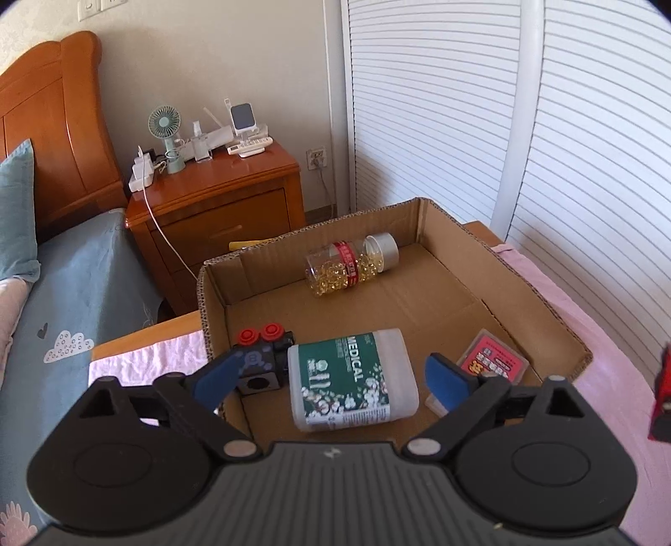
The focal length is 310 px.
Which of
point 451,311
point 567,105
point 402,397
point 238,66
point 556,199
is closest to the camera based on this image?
point 402,397

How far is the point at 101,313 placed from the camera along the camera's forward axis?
0.472m

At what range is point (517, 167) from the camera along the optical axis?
19.45 inches

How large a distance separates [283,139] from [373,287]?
988 mm

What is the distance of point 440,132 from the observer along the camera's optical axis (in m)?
0.709

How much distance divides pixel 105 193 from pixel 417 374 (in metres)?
0.939

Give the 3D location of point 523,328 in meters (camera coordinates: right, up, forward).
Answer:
(0.171, -0.041, 0.239)

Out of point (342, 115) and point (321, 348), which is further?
point (342, 115)

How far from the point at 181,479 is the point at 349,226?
11.61 inches

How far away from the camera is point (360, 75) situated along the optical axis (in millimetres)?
922

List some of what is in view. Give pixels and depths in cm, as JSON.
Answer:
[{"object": "medical bottle", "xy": [357, 378], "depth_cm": 20.0}, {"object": "cardboard box", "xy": [420, 218], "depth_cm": 35.2}]

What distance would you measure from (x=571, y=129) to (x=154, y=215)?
2.941 feet

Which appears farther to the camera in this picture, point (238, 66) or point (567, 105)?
point (238, 66)

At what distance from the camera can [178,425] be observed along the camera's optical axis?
66 mm

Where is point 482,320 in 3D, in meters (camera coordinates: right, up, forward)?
(0.147, -0.037, 0.276)

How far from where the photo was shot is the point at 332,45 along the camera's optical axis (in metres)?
0.909

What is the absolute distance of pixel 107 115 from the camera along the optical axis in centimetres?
72.3

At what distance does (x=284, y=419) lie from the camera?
8.87 inches
